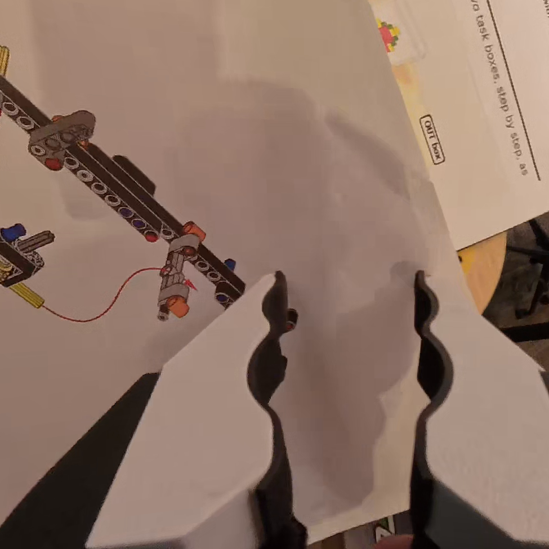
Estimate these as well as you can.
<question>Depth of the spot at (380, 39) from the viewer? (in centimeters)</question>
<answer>Roughly 14.2 centimeters</answer>
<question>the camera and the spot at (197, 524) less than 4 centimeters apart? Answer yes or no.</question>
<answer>No</answer>
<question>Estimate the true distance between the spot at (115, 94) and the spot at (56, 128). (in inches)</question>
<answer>Roughly 0.8 inches</answer>
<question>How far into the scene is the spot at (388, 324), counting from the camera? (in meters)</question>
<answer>Roughly 0.148 meters</answer>
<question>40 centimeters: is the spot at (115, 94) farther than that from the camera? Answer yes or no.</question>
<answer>No</answer>
